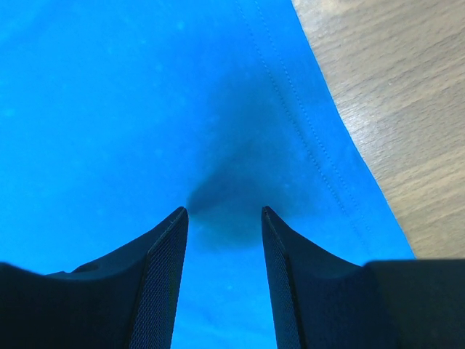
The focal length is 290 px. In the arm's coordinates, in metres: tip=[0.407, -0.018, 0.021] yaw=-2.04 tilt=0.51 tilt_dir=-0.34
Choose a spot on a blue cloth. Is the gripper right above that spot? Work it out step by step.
Blue cloth: at (144, 108)
Going straight down, the gripper lands at: (224, 207)
Gap right in the image ≈ -0.037 m
Gap up in the image ≈ 0.054 m
Image right, in the arm's axes = (cos(yaw), sin(yaw)) = (cos(-2.04), sin(-2.04)) = (-0.452, -0.892)
Image up, in the arm's axes = (-sin(yaw), cos(yaw)) = (0.892, -0.452)
Move = gap right × image right + gap up × image up = -0.037 × (-0.452, -0.892) + 0.054 × (0.892, -0.452) = (0.065, 0.009) m
New position = tip + move = (0.407, -0.018) + (0.065, 0.009) = (0.472, -0.009) m
Length of the move = √(0.065² + 0.009²) = 0.066 m
Lined up (within 0.02 m)? 0.066 ≥ 0.02, so no
